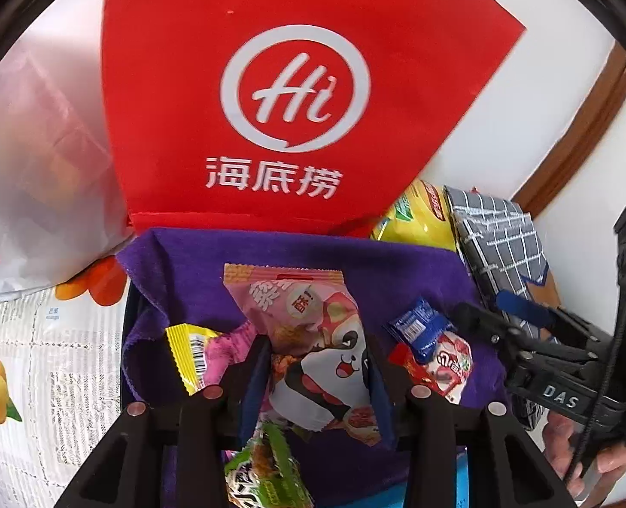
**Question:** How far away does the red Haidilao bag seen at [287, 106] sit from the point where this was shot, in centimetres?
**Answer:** In this image, the depth of the red Haidilao bag seen at [287, 106] is roughly 13.5 cm.

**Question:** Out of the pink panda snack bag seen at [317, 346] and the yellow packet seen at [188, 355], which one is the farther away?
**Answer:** From the camera's viewpoint, the farther of the pink panda snack bag seen at [317, 346] and the yellow packet seen at [188, 355] is the yellow packet.

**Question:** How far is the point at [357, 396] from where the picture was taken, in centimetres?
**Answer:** The distance between the lens and the point at [357, 396] is 9.7 cm.

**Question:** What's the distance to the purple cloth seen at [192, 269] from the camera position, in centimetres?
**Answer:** The purple cloth seen at [192, 269] is at a depth of 20.2 cm.

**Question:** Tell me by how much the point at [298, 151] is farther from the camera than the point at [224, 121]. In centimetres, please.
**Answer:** The extra depth of the point at [298, 151] over the point at [224, 121] is 2.8 cm.

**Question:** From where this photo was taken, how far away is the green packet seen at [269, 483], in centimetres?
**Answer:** The z-distance from the camera to the green packet seen at [269, 483] is 8.5 cm.

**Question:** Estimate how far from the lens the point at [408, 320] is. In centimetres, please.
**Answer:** From where the picture was taken, the point at [408, 320] is about 23.1 cm away.

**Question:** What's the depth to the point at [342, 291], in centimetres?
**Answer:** The point at [342, 291] sits 12.1 cm from the camera.

